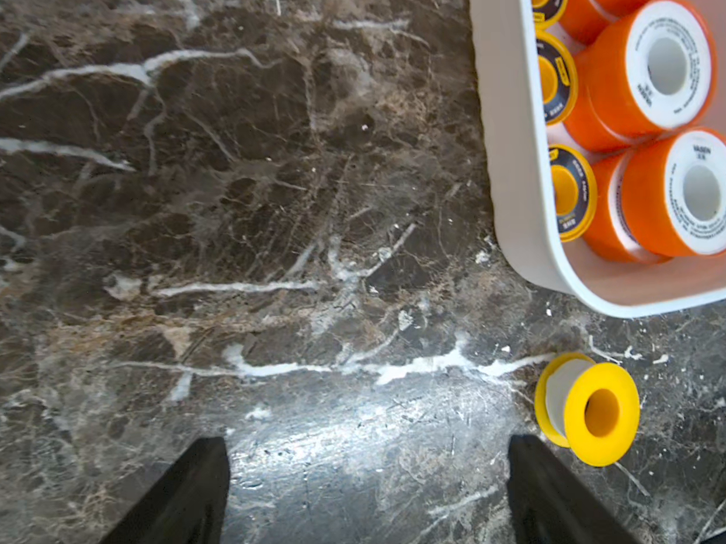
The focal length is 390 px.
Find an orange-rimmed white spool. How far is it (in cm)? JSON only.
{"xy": [686, 195], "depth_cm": 24.2}
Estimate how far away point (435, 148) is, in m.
0.244
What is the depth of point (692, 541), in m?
0.285
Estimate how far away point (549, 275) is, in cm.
20.5
